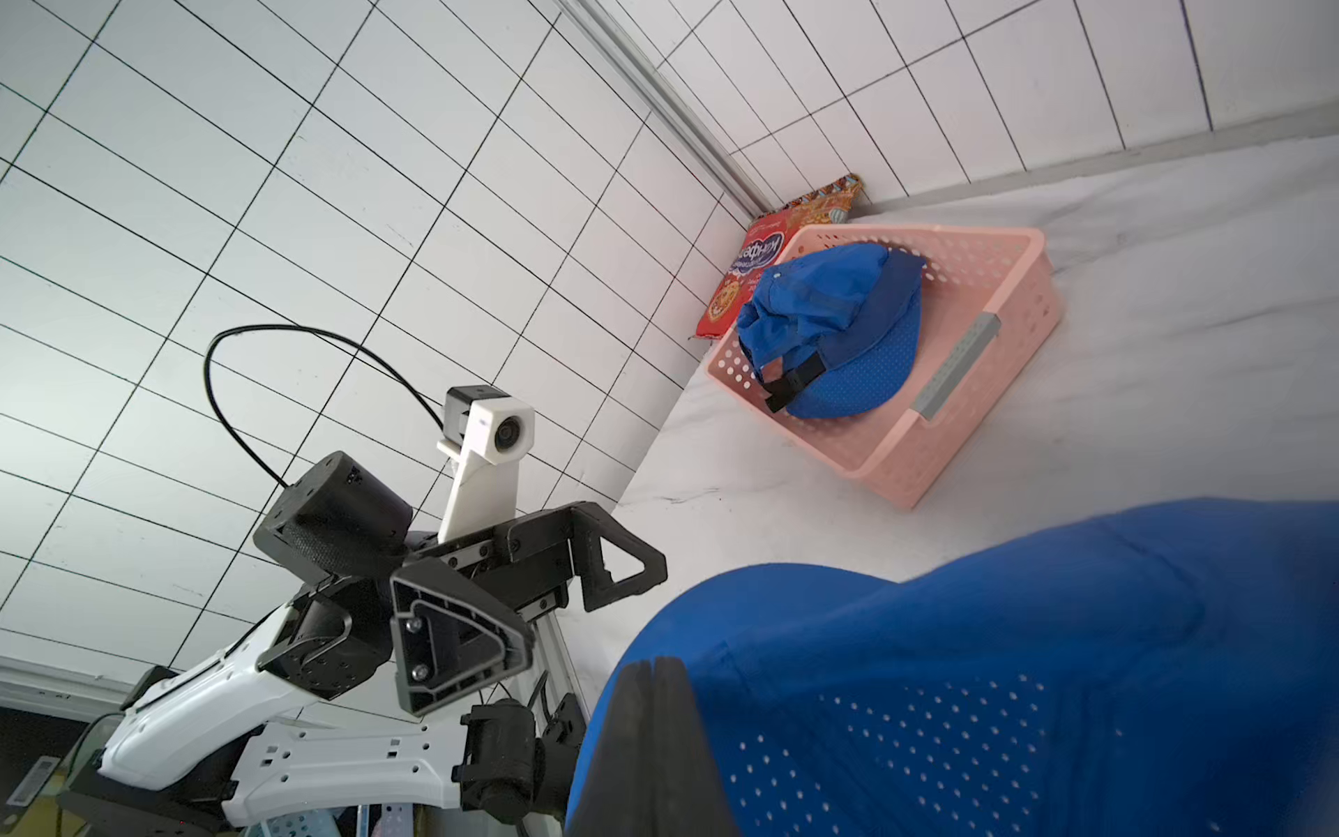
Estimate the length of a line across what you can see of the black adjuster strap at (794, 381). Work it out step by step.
Physical size ≈ 6.7 cm
Edge pixels: (770, 394), (826, 367)
Apparent size = √((826 - 770)² + (394 - 367)²) = 62 px
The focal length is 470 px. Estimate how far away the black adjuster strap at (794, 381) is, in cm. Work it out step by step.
Distance from the camera = focal length · physical size / apparent size = 470 · 6.7 / 62 = 50.8 cm
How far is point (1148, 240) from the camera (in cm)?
34.7
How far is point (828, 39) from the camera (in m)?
0.491
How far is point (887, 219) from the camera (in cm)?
58.2
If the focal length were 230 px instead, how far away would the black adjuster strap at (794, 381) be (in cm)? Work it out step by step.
Distance from the camera = focal length · physical size / apparent size = 230 · 6.7 / 62 = 24.9 cm
